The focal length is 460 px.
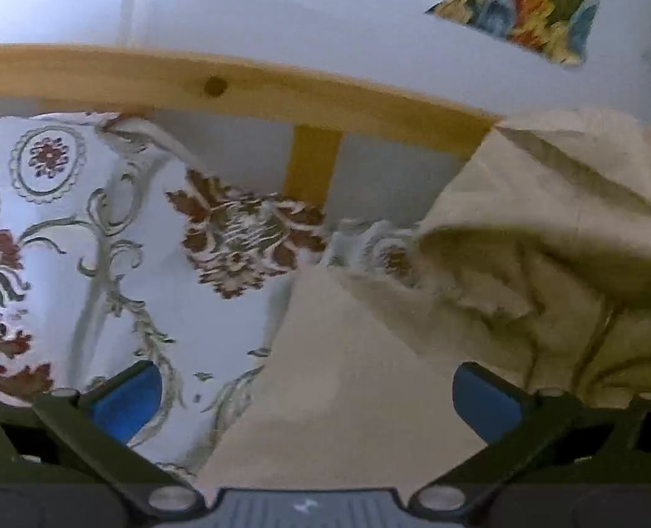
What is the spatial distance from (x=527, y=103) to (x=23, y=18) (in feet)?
2.040

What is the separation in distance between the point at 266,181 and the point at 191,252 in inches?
5.02

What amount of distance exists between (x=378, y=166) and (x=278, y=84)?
0.454ft

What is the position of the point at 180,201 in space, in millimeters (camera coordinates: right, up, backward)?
(-132, 57, -403)

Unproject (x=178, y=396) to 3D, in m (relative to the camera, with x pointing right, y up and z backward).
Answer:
(-0.101, -0.092, -0.297)

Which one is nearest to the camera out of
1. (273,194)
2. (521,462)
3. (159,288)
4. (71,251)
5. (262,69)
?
(521,462)

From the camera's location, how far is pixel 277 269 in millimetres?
407

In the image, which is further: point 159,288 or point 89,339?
point 159,288

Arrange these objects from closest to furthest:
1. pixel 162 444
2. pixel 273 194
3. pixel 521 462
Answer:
pixel 521 462
pixel 162 444
pixel 273 194

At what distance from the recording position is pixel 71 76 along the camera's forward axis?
0.367 metres

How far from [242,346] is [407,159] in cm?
26.9

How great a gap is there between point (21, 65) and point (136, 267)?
0.804ft

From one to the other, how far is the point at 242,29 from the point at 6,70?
252 millimetres

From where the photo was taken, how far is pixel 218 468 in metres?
0.241

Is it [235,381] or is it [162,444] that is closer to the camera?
[162,444]

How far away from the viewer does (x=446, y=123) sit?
465 millimetres

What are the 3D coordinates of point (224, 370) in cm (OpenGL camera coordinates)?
(-7.3, -7.8, -32.3)

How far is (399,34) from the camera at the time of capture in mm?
466

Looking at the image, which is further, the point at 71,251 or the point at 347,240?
the point at 347,240

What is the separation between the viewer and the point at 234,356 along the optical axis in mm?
334

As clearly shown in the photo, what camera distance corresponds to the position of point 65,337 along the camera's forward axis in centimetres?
28.2

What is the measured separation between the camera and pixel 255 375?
0.324m

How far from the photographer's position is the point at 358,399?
0.319 metres
